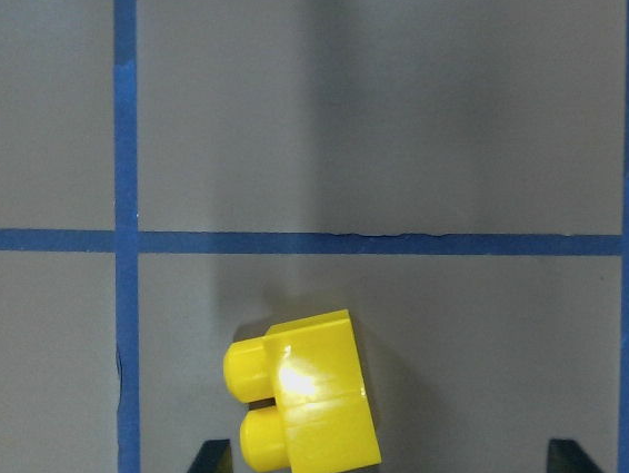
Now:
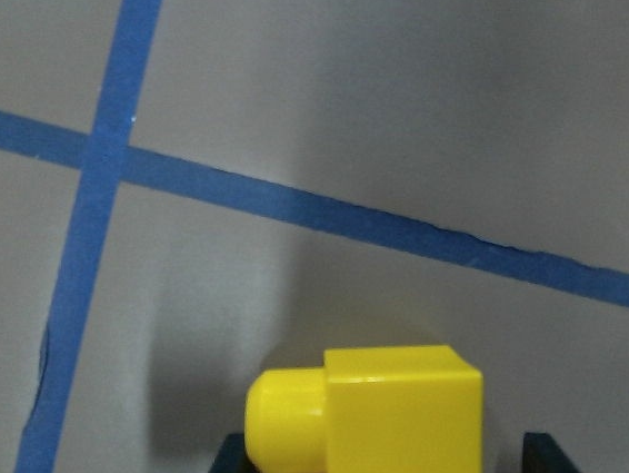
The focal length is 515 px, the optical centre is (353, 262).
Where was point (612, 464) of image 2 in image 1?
[485, 355]
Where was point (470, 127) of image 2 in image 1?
[339, 168]
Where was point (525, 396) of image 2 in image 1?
[416, 325]
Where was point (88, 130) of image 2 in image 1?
[113, 228]
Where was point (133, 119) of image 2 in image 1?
[137, 215]
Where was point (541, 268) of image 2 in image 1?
[406, 243]
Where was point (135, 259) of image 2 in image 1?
[158, 297]
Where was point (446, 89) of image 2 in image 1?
[318, 149]
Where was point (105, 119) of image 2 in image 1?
[121, 219]
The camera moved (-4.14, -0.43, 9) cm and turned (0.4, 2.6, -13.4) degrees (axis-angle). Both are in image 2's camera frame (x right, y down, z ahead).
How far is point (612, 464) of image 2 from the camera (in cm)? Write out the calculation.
Same point in image 1: (485, 355)
Lens distortion: small
Corrected for the turn = (485, 355) rotated by (-0.4, -2.6, 13.4) degrees = (436, 383)
Shift in x = 436 - 612 = -176 px
Pixels from centre = 436 - 353 = 83 px
Depth = (focal length × move right - pixels from centre × move ahead) / shift = (515 × (-4.14) - 83 × 9) / (-176) = (-2132.1 - 747) / (-176) = -2879.1 / (-176) = 16.4 cm
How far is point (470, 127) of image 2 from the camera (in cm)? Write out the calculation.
Same point in image 1: (339, 168)
Lens distortion: small
Corrected for the turn = (339, 168) rotated by (-0.4, -2.6, 13.4) degrees = (338, 168)
Shift in x = 338 - 470 = -132 px
Pixels from centre = 338 - 353 = -15 px
Depth = (focal length × move right - pixels from centre × move ahead) / shift = (515 × (-4.14) - (-15) × 9) / (-132) = (-2132.1 - (-135)) / (-132) = -1997.1 / (-132) = 15.1 cm
